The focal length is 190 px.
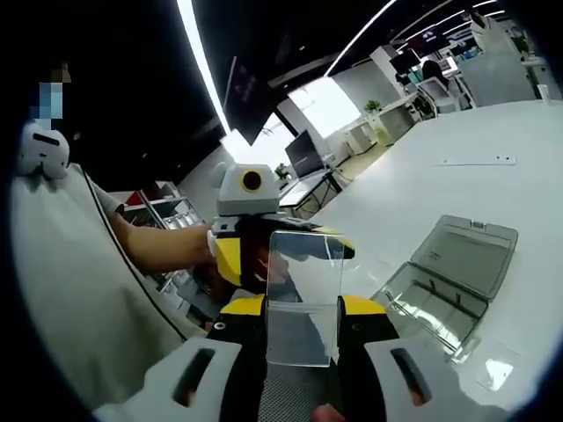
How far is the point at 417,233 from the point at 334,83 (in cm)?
557.7

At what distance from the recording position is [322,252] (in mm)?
113

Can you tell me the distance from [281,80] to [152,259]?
4.669 metres

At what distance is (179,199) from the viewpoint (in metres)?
2.627

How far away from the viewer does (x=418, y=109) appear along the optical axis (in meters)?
2.911

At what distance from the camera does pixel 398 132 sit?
337.3cm

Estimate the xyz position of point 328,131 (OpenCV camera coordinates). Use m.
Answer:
(0.873, -2.251, 4.618)

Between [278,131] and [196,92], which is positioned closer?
[196,92]

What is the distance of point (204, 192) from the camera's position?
4067mm

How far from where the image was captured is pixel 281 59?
2979 mm

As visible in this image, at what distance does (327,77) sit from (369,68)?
5.296ft

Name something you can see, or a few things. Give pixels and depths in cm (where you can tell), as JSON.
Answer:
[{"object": "clear fixture box", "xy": [453, 277]}, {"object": "thin strip", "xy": [479, 161]}, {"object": "divider", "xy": [303, 295], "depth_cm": 10.6}]

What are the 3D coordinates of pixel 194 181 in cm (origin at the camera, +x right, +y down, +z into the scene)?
(-247.7, -80.8, 400.6)

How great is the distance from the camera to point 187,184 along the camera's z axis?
13.071 feet

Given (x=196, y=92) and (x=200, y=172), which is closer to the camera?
(x=196, y=92)

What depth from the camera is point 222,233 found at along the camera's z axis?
16.5cm

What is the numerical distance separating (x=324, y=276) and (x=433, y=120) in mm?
1249

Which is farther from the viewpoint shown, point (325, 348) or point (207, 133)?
point (207, 133)
